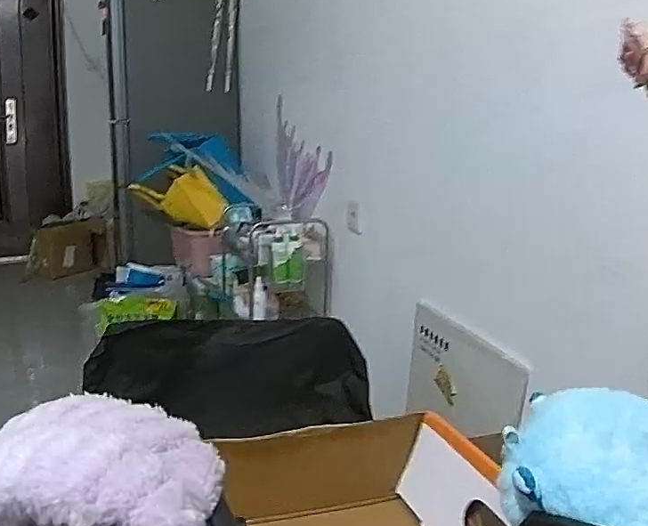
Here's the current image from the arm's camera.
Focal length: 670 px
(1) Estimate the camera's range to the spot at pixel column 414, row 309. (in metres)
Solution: 1.58
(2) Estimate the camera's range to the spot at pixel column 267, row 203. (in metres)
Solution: 2.25
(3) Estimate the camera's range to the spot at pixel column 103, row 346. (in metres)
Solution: 1.09
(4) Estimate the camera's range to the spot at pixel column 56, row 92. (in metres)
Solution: 4.22
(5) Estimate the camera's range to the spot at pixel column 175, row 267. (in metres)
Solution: 2.84
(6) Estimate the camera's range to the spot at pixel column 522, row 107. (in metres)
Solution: 1.16
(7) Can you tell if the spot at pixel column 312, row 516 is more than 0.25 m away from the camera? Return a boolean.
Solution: True
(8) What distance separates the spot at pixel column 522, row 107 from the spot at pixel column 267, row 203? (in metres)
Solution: 1.23
